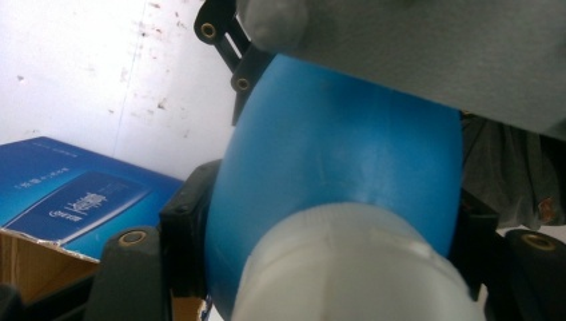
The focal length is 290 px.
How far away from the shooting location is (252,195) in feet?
0.24

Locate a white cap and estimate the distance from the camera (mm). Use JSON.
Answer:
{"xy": [347, 268], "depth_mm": 51}

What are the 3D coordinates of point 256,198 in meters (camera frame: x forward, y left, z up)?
(0.073, 0.007, -0.009)

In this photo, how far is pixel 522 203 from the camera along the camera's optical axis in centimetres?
39.0

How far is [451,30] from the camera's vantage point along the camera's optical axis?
45 mm

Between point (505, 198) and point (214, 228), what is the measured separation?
1.508ft

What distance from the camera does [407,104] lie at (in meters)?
0.07

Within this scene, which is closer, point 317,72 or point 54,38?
point 317,72

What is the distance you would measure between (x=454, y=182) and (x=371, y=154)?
2.8 centimetres

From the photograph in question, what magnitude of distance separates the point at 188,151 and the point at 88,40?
0.514 feet

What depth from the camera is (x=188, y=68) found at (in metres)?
0.32

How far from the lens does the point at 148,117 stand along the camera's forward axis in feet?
1.09

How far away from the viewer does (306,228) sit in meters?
0.06

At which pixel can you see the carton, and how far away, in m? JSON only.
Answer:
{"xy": [72, 201], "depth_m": 0.244}

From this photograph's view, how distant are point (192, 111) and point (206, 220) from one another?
268 mm

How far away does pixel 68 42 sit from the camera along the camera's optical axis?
0.31m

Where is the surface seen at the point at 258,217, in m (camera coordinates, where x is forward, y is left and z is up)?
(0.073, 0.006, -0.014)

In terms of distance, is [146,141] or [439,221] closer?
[439,221]
